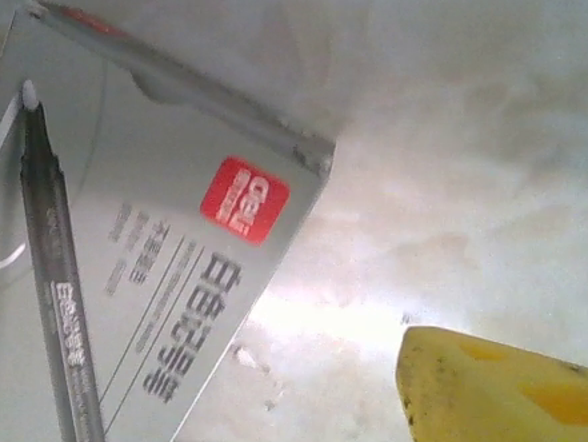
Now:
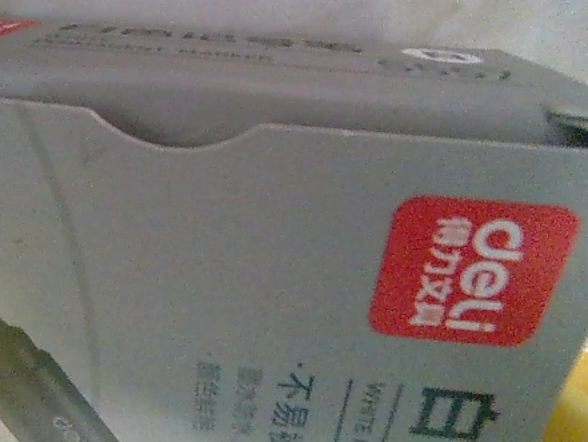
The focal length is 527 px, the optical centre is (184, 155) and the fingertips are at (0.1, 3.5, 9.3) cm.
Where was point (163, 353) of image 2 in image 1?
[111, 192]
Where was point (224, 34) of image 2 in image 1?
[212, 78]
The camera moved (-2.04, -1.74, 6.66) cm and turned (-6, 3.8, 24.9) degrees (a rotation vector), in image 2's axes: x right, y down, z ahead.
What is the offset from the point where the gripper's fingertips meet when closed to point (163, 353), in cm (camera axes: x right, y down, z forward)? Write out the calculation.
Same point in image 1: (111, 192)
Lens distortion: small
With the camera's turn undone = (111, 192) rotated by (6, -3.8, -24.9) degrees = (87, 174)
Parallax in y = 174 - 353 = -179 px
Pixels from centre = 174 - 155 = 19 px
Depth = (focal length * move down - pixels from centre * move ahead) / parallax = (527 * (-1.74) - 19 * 6.66) / (-179) = (-916.98 - 126.54) / (-179) = -1043.52 / (-179) = 5.8 cm
Right of the camera = (x - centre x) * depth / focal length = (163 - 184) * 5.8 / 527 = -0.2 cm
Down from the camera = (y - centre y) * depth / focal length = (353 - 155) * 5.8 / 527 = 2.2 cm
Offset = (right, down, depth) - fingertips = (-0.2, 2.2, 5.8) - (0.1, 3.5, 9.3) = (-0.3, -1.3, -3.5) cm
Between the fingers? no
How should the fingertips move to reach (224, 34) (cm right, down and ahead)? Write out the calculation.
Same point in image 1: (212, 78)
Lens distortion: small
With the camera's turn undone = (212, 78) rotated by (6, -3.8, -24.9) degrees = (131, 25)
Parallax in x = 131 - 224 = -93 px
Pixels from centre = 131 - 184 = -53 px
Depth = (focal length * move right - pixels from centre * move ahead) / parallax = (527 * (-2.04) - (-53) * 6.66) / (-93) = (-1075.08 - (-352.98)) / (-93) = -722.1 / (-93) = 7.8 cm
Right of the camera = (x - centre x) * depth / focal length = (224 - 184) * 7.8 / 527 = 0.6 cm
Down from the camera = (y - centre y) * depth / focal length = (34 - 155) * 7.8 / 527 = -1.8 cm
Offset = (right, down, depth) - fingertips = (0.6, -1.8, 7.8) - (0.1, 3.5, 9.3) = (0.5, -5.3, -1.5) cm
Between the fingers? no
